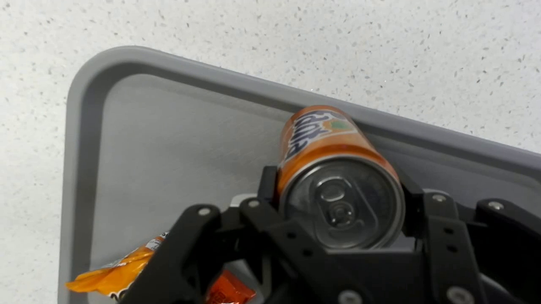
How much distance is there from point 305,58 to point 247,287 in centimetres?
19.8

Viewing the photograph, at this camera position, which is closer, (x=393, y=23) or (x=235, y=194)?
(x=393, y=23)

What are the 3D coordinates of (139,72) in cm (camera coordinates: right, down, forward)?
(-10.2, -5.8, 23.5)

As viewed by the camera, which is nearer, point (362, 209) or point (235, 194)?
point (362, 209)

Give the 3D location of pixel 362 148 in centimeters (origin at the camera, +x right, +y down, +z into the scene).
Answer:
(4.0, 0.0, 13.8)

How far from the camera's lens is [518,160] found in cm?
22.4

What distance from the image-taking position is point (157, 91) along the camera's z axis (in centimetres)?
24.1

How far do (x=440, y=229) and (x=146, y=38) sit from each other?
227 millimetres

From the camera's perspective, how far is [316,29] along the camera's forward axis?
0.22m

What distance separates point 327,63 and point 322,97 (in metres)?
0.03

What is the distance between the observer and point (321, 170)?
5.38 inches

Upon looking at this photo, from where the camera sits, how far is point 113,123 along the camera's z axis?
0.25 metres

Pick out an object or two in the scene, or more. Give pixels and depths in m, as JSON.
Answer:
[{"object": "grey tray", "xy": [169, 127], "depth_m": 0.249}]

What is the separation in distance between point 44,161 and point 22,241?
9.1cm

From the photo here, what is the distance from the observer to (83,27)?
0.760ft

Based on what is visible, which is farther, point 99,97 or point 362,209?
point 99,97

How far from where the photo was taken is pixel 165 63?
22.1cm

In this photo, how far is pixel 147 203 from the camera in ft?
0.89
